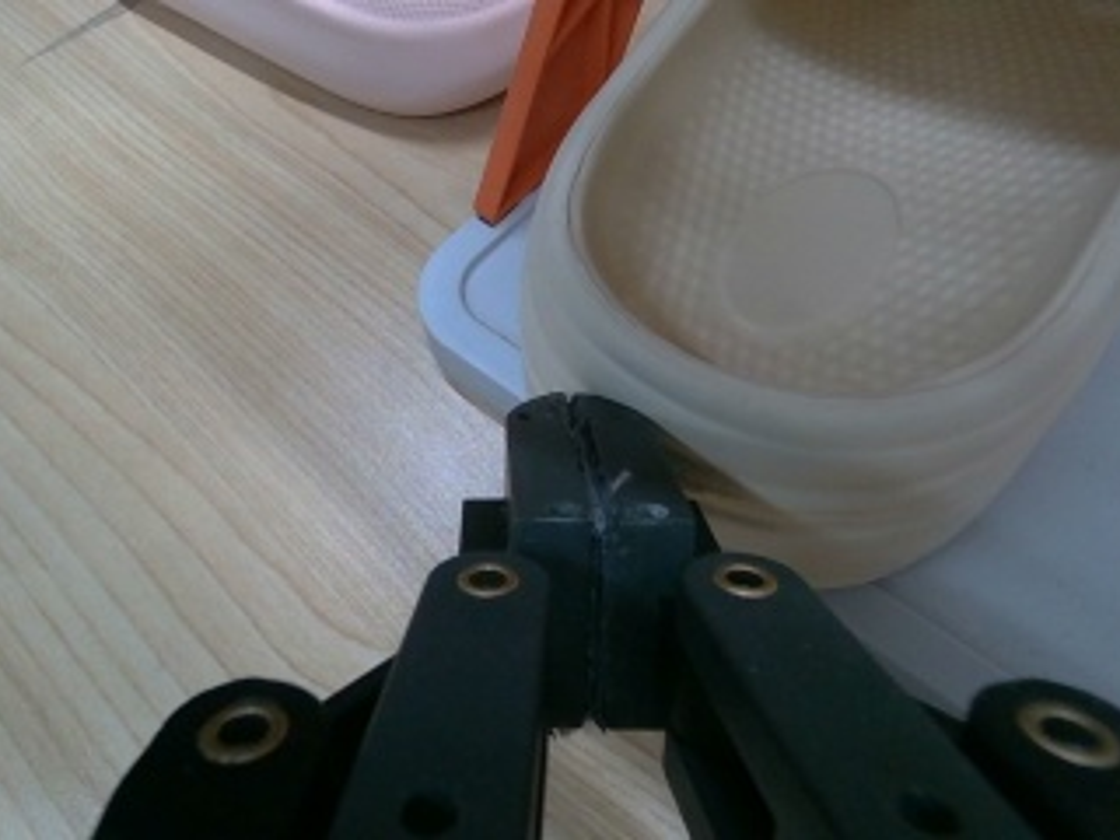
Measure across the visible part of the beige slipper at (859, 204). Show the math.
Actual size ≈ 7.7 cm
Edge pixels: (616, 75), (1110, 338)
Size in the image = sqrt((1110 - 616)^2 + (338 - 75)^2) = 560 px
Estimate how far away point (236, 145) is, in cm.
22.1
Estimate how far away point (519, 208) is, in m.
0.178
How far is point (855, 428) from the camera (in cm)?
8.7
